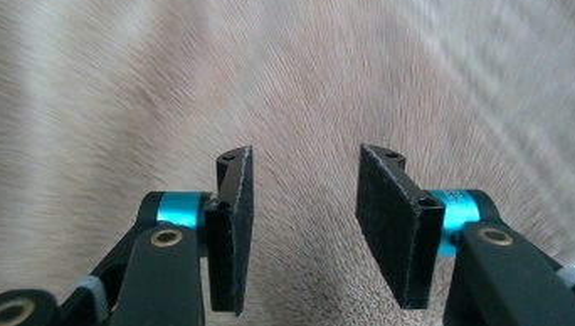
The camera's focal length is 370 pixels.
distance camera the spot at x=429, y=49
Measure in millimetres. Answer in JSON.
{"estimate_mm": 173}

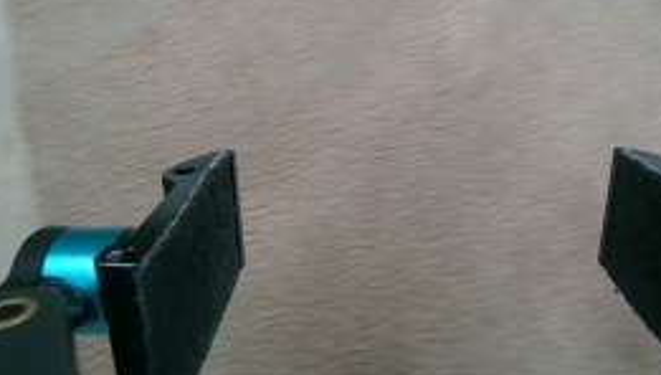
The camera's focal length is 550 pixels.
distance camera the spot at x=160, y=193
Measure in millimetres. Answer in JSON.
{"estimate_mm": 185}

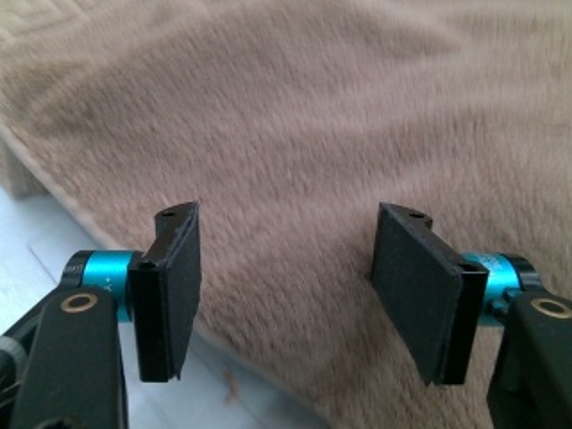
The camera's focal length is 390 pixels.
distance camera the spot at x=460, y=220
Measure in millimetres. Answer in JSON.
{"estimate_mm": 131}

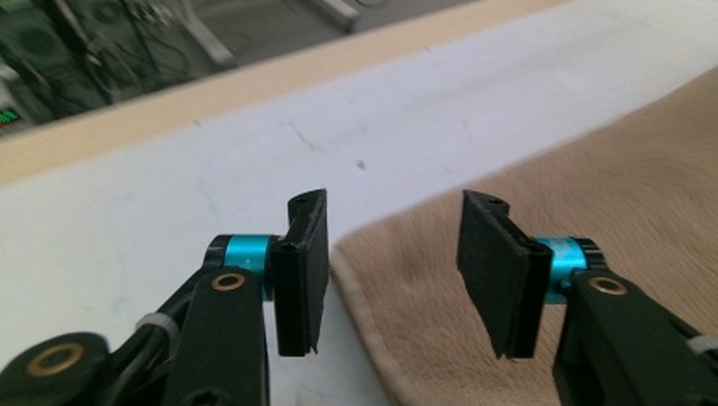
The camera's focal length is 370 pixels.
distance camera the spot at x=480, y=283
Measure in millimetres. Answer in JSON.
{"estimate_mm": 92}

